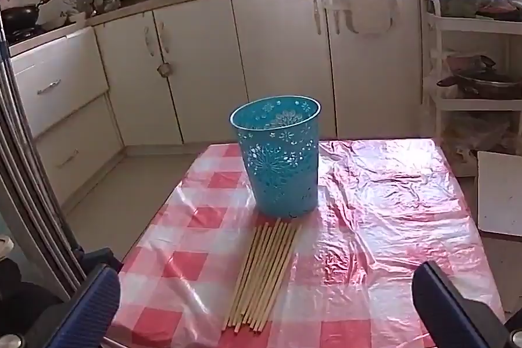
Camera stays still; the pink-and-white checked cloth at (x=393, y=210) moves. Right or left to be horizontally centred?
left

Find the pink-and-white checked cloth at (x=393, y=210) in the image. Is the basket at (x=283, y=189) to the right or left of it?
left

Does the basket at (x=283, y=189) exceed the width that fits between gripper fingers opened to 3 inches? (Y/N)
Y.

